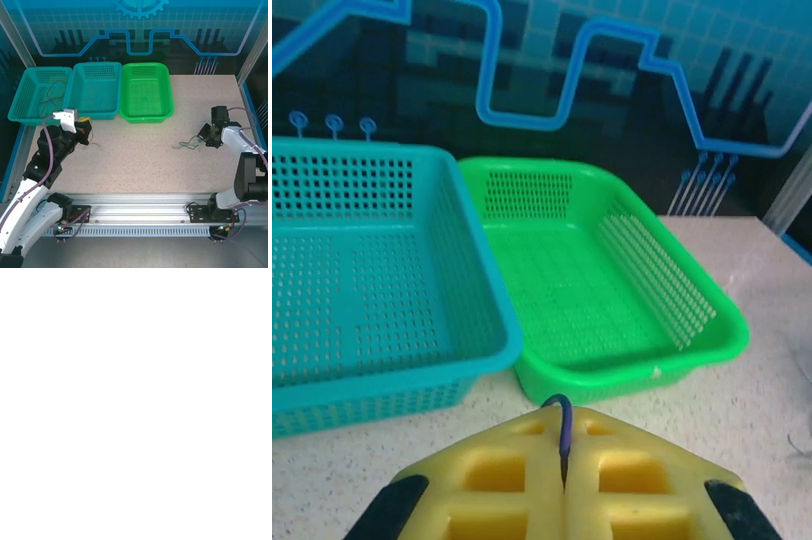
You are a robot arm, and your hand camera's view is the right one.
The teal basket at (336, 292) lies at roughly 480 millimeters from the camera.
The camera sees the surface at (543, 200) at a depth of 657 millimeters.
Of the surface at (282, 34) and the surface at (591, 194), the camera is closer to the surface at (282, 34).
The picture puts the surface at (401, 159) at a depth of 547 millimeters.
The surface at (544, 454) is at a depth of 70 millimeters.
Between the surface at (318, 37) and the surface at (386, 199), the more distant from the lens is the surface at (386, 199).
